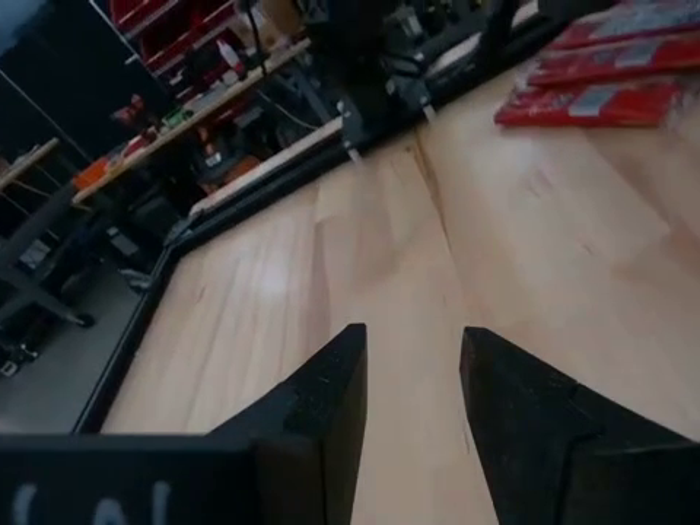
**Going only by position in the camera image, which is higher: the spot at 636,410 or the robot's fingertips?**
The robot's fingertips are higher in the camera image.

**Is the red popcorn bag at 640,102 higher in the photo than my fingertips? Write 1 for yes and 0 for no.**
1.

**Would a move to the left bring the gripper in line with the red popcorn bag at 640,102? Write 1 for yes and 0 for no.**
0

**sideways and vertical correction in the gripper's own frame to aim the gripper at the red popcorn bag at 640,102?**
Shift 0.183 m right and 0.051 m up.

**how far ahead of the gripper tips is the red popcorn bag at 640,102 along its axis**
Looks like 0.272 m.

